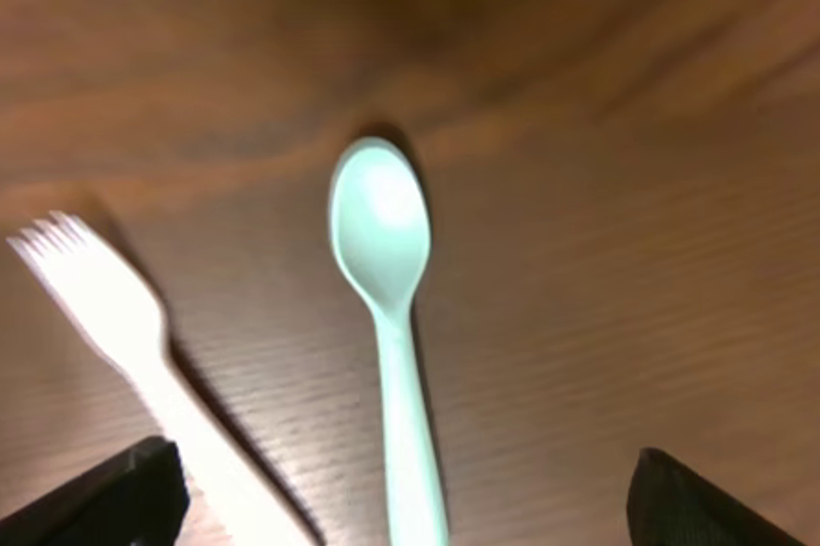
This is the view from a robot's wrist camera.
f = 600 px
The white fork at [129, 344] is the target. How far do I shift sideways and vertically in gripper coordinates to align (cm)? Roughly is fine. left 9 cm, down 4 cm
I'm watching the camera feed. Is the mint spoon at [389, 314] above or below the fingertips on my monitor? above
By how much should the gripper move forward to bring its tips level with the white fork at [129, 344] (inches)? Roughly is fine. 4 in
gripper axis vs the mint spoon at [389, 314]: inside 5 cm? yes
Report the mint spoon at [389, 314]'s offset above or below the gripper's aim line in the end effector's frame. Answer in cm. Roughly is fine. down 3 cm
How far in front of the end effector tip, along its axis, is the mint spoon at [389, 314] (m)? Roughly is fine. 0.11 m
